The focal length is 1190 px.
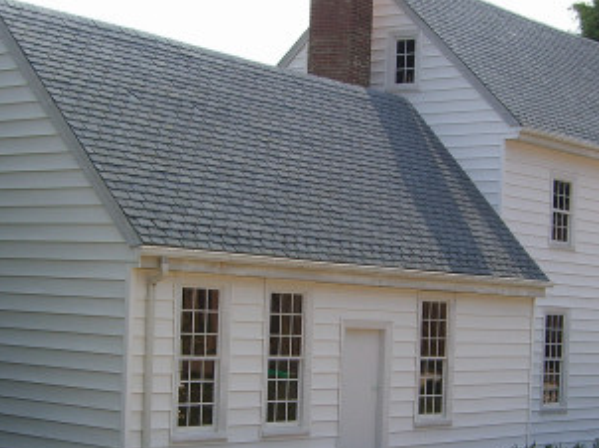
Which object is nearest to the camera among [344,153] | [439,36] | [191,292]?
[191,292]

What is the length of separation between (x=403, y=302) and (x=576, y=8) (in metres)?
28.4

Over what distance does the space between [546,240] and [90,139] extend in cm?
992

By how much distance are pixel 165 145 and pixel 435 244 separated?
469cm

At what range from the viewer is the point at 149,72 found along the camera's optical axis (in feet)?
53.5

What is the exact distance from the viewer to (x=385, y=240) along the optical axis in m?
16.6

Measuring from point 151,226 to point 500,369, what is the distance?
302 inches

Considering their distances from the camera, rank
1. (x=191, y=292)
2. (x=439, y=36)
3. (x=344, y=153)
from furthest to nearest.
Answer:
(x=439, y=36)
(x=344, y=153)
(x=191, y=292)

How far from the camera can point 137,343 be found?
13.0 m

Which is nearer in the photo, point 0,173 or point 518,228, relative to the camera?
point 0,173

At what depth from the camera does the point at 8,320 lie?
48.2 ft

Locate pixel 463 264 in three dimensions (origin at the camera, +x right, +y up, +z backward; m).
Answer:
(2.44, -0.61, -17.60)

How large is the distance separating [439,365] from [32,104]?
705 cm

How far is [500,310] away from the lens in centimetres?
1864

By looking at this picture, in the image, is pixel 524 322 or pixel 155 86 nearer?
pixel 155 86

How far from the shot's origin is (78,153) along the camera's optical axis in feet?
45.0

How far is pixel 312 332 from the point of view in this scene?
15.2 meters

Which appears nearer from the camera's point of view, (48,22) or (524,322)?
(48,22)

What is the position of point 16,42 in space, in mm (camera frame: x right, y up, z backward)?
(-3458, 2216, -14744)

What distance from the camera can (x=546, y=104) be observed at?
21884 millimetres

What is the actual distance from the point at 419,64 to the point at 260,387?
9001mm

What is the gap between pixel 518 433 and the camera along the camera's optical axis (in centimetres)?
1912

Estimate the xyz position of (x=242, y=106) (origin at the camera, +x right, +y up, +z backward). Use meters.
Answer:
(-0.81, 1.69, -17.18)
